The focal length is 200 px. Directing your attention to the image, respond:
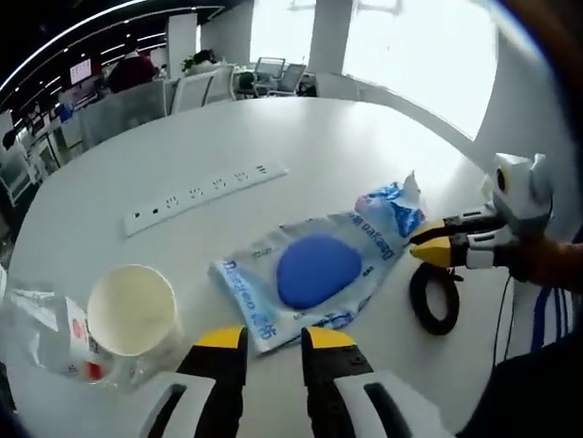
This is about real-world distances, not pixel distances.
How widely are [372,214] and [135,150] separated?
63.3cm

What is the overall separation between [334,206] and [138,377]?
0.36 metres

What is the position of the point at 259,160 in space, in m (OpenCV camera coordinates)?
(-0.064, -0.121, 0.396)

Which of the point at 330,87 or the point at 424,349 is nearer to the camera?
the point at 424,349

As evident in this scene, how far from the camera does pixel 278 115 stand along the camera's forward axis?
2.011ft

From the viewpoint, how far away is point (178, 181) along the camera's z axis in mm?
336

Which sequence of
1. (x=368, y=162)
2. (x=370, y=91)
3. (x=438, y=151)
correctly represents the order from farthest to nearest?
(x=370, y=91) → (x=438, y=151) → (x=368, y=162)

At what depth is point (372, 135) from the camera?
1.918ft

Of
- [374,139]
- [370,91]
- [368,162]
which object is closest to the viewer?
[368,162]

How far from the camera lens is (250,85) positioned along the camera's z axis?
226.0cm

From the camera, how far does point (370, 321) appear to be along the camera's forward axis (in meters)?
0.20

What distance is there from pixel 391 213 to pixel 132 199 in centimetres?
45.3

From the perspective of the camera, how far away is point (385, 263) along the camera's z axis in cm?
24.8

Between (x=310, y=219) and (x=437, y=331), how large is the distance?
0.24 meters

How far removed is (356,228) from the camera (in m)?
0.28

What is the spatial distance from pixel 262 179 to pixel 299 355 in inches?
11.19

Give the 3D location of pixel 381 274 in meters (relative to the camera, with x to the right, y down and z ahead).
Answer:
(0.117, 0.069, 0.236)

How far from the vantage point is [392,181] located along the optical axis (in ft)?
1.31

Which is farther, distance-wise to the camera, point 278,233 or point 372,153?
point 372,153

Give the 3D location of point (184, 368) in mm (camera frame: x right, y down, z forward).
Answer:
(-42, 59, 55)

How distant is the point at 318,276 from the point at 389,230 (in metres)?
0.14

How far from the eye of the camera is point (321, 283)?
21.1 cm
